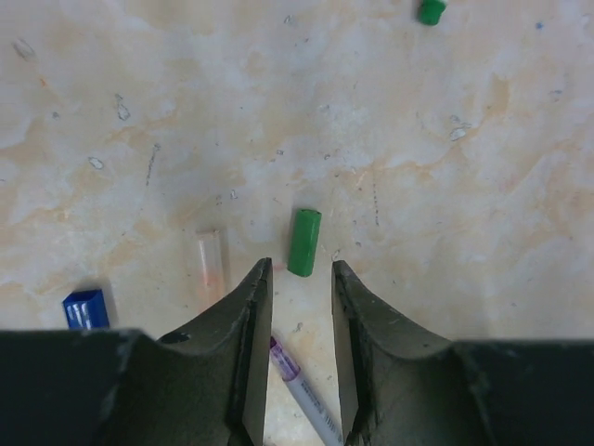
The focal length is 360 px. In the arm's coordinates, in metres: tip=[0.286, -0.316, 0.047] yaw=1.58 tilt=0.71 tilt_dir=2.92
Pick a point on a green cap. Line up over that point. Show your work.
Green cap: pixel (306, 225)
Where the gripper would land: (295, 255)
Error right in the image ~ 0.006 m
Error up in the image ~ 0.014 m
Image right, in the arm's axes = (cos(yaw), sin(yaw)) = (cos(1.58), sin(1.58)) = (-0.009, 1.000)
Image up, in the arm's axes = (-sin(yaw), cos(yaw)) = (-1.000, -0.009)
Move = error right * image right + error up * image up = 0.006 * (-0.009, 1.000) + 0.014 * (-1.000, -0.009) = (-0.014, 0.006) m
Goal = tip + move = (0.286, -0.316) + (-0.014, 0.006) = (0.272, -0.310) m
Distance to move = sqrt((-0.014)**2 + 0.006**2) = 0.015 m
Lined up to begin with (within 0.02 m)? 0.015 < 0.02, so yes
